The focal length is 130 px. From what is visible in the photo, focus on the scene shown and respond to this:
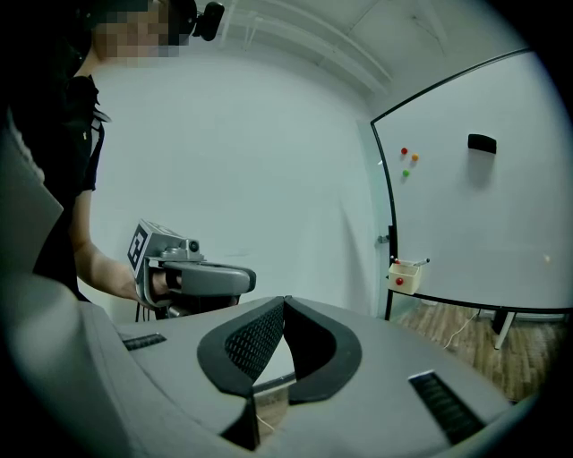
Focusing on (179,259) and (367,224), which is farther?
(367,224)

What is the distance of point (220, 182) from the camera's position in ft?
2.13

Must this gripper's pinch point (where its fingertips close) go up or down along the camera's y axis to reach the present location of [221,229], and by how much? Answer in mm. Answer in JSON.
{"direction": "up", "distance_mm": 42}

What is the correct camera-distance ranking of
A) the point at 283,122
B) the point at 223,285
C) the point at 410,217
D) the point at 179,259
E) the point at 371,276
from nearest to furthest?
1. the point at 223,285
2. the point at 179,259
3. the point at 410,217
4. the point at 283,122
5. the point at 371,276

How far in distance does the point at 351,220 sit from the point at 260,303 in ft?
3.65

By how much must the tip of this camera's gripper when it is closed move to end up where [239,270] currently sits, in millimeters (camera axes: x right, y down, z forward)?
(-41, -9, 23)

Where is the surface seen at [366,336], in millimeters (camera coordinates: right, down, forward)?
(39, 53, 49)

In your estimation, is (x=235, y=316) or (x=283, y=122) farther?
(x=283, y=122)

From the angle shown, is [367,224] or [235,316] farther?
[367,224]

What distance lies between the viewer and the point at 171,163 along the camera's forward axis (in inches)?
21.10

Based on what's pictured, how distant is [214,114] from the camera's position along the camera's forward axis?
63.5 cm

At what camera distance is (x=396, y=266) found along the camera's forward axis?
48.8 cm

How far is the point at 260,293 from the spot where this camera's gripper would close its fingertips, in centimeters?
68.5

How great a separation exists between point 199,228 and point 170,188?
256mm

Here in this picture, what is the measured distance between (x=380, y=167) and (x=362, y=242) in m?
1.00

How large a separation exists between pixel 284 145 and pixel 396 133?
65.9cm

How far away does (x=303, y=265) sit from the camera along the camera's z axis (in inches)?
32.73

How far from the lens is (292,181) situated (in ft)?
2.74

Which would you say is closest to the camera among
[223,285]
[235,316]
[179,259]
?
[235,316]

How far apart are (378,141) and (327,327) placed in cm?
83.6

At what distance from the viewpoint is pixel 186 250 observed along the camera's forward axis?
16.8 centimetres

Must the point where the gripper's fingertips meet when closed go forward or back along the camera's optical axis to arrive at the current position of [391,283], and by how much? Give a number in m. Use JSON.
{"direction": "forward", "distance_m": 0.355}

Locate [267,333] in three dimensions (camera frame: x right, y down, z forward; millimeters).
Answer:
(-13, 73, 78)

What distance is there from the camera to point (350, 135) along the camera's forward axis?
1.18 meters

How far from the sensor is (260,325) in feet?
0.24

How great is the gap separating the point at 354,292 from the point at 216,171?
1356 millimetres

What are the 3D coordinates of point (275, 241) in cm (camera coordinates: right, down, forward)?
(-6.6, 8.4, 76.0)
